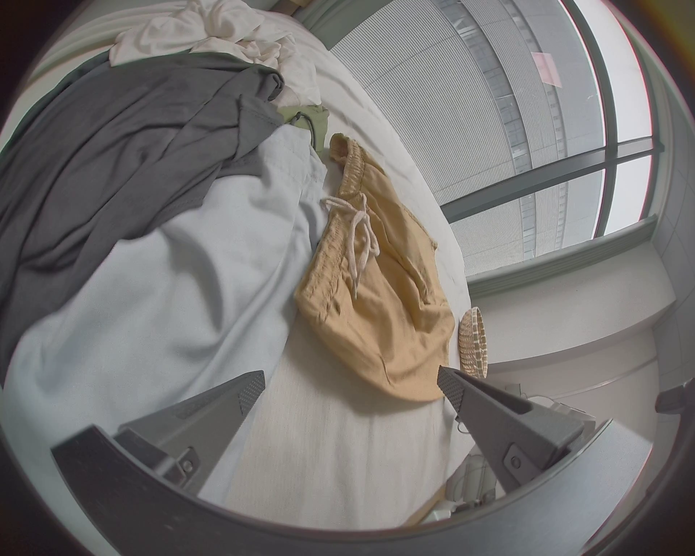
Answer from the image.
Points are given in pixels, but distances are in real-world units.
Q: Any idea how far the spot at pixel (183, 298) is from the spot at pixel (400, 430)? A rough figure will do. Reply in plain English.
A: About 32cm apart.
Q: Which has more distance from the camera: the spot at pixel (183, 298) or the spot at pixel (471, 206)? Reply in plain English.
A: The spot at pixel (471, 206) is the more distant one.
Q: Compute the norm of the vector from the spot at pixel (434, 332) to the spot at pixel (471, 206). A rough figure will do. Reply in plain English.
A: Around 129cm.
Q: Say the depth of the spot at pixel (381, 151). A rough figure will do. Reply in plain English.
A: 45cm, roughly.
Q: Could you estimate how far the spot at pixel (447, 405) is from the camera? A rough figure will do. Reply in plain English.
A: Roughly 39cm.
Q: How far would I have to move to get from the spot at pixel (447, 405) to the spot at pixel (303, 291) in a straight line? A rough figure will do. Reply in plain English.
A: Looks like 50cm.
